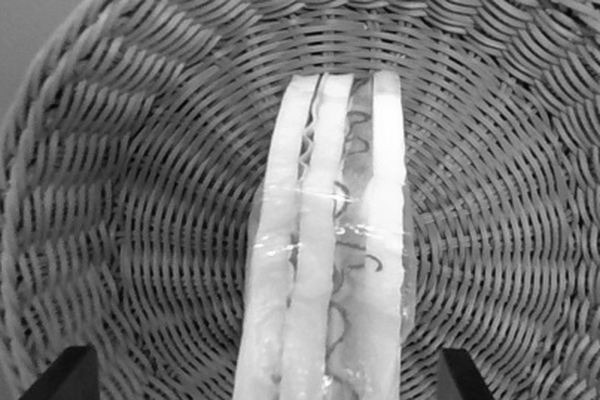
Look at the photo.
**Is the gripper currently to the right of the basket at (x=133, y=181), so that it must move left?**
Yep.

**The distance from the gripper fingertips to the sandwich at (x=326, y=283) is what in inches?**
1.2 inches.

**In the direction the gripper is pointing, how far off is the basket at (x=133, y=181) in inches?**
4.4 inches.

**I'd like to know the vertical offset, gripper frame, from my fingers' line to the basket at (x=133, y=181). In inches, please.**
Up by 1.2 inches.

